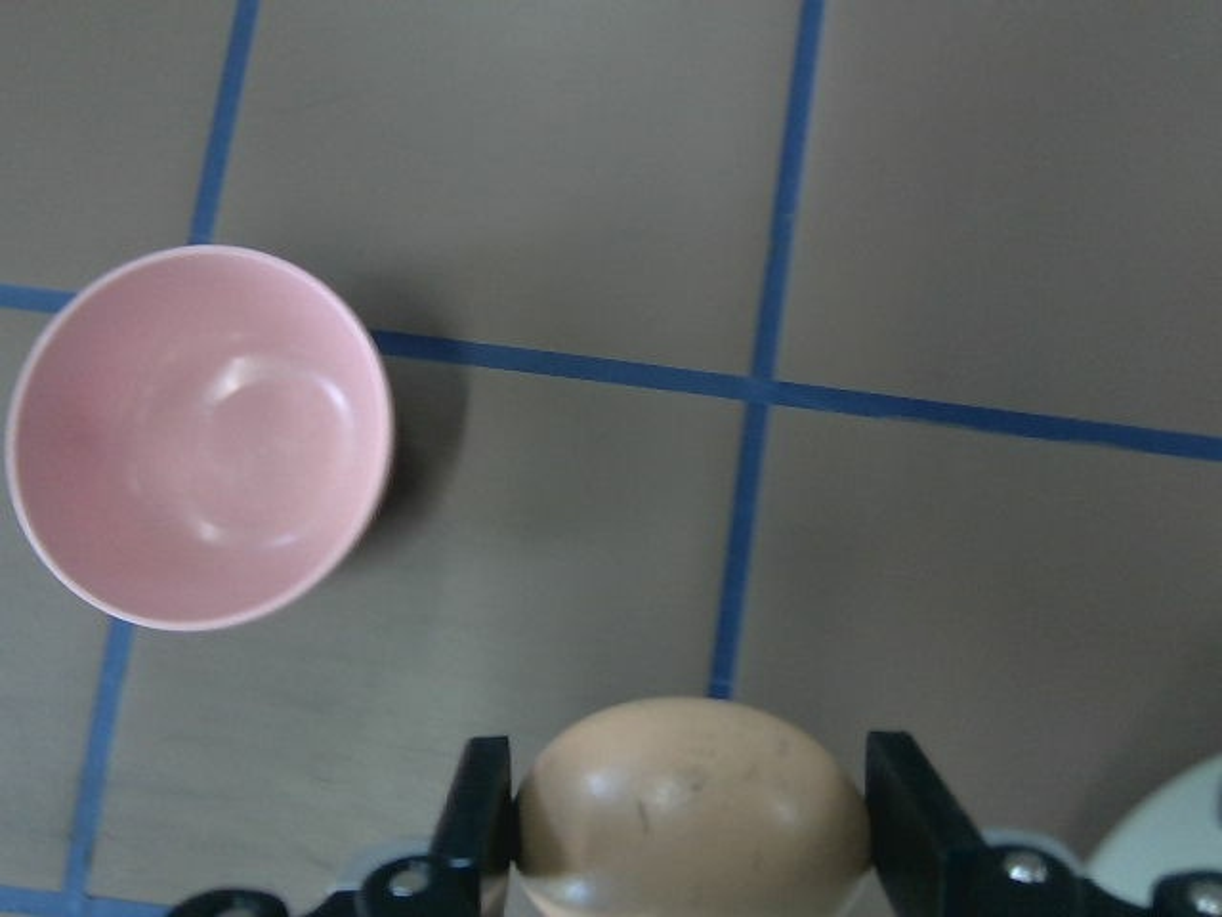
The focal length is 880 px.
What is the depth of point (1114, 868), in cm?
29.4
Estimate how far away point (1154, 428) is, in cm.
36.9
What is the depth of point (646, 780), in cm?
14.2
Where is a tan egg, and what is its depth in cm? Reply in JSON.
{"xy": [688, 801], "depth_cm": 13.9}
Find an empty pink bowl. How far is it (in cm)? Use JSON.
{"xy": [201, 438], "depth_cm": 37.0}
